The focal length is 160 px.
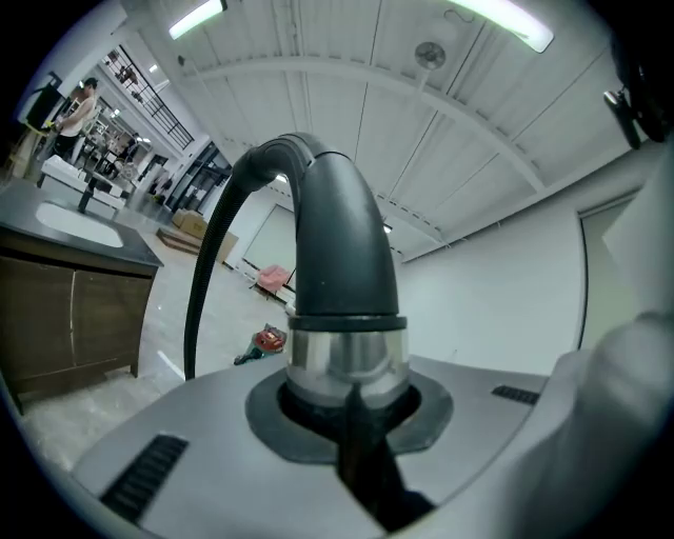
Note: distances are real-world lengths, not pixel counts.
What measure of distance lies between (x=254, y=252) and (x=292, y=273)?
4.943 ft

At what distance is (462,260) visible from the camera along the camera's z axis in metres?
2.11

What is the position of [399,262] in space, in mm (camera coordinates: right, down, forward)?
(1804, -172, 4739)

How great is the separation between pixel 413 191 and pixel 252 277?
4557 mm

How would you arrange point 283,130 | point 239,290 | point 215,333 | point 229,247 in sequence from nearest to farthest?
point 215,333, point 283,130, point 239,290, point 229,247

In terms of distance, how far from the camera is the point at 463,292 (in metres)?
1.78

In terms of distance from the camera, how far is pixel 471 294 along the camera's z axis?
1.63 metres

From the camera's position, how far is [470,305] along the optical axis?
154.7 centimetres

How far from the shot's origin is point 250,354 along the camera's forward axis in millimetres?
1151

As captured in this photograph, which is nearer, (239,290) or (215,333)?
(215,333)

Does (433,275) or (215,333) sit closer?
(215,333)

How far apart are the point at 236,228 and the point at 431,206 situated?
5.63 m

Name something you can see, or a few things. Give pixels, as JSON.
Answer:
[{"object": "curved black handle bend", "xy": [328, 221]}]

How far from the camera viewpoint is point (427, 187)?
2.02 m

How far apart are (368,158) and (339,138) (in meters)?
0.51

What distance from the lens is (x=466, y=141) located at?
1114 millimetres

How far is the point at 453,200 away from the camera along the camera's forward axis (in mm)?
1940

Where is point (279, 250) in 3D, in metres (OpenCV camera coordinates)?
(-1.960, -0.583, 4.884)
